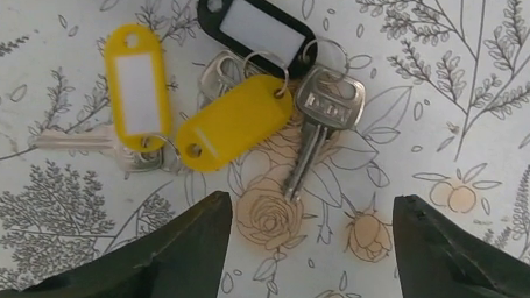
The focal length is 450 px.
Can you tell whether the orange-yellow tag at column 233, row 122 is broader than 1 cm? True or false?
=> true
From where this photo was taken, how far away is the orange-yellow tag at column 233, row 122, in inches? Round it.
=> 7 in
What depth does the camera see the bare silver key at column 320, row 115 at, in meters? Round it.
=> 0.17 m
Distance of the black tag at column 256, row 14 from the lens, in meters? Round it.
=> 0.17 m
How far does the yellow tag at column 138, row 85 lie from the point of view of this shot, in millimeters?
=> 172 mm
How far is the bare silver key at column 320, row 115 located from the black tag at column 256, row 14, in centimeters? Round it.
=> 4 cm
